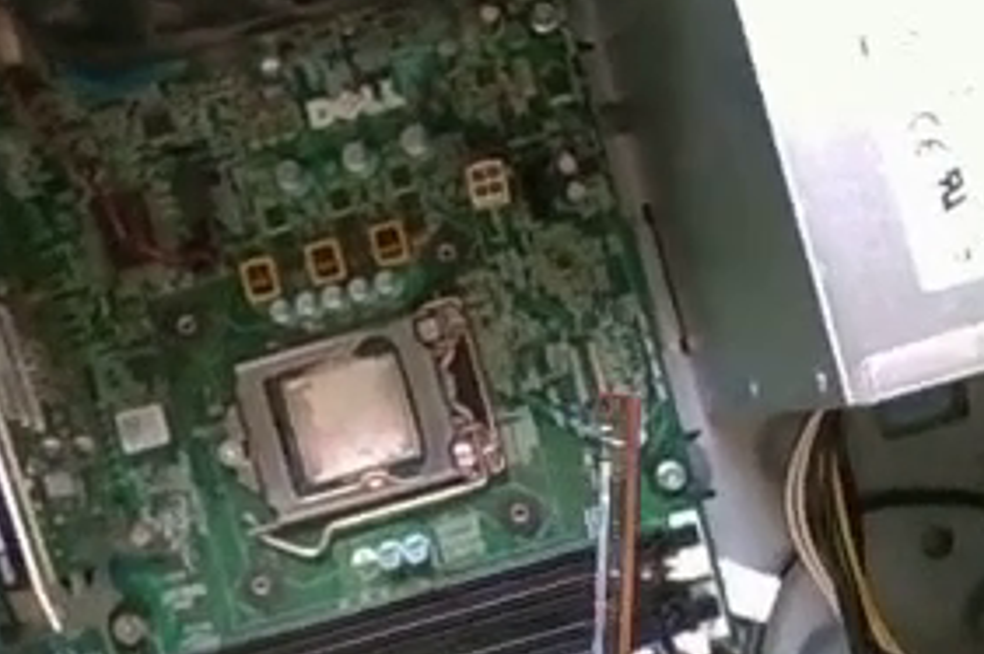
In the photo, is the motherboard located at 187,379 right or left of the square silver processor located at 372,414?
left
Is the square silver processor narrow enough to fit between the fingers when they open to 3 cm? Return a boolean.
false
